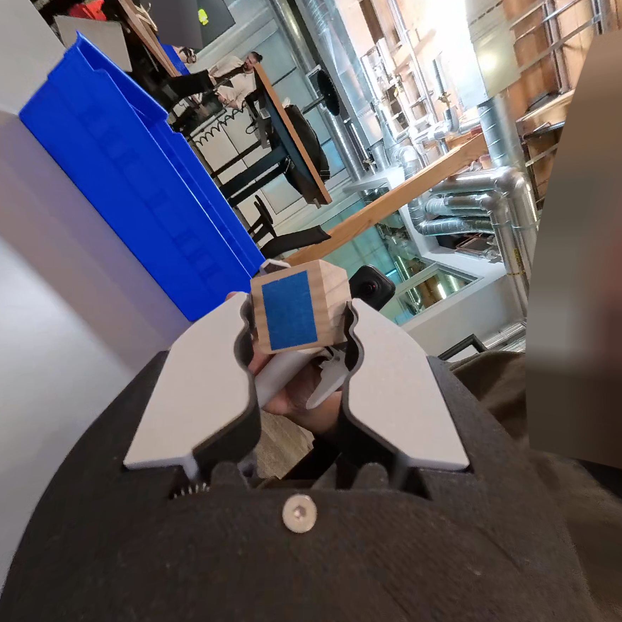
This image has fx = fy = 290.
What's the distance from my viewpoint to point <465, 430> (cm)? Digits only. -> 6.9
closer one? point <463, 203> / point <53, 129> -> point <53, 129>
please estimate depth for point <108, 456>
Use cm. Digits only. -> 6.0
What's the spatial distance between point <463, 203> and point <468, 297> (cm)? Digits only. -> 97.5
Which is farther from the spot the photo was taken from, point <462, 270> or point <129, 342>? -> point <462, 270>
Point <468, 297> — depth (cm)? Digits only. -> 315.7
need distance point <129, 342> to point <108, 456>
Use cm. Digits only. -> 21.9
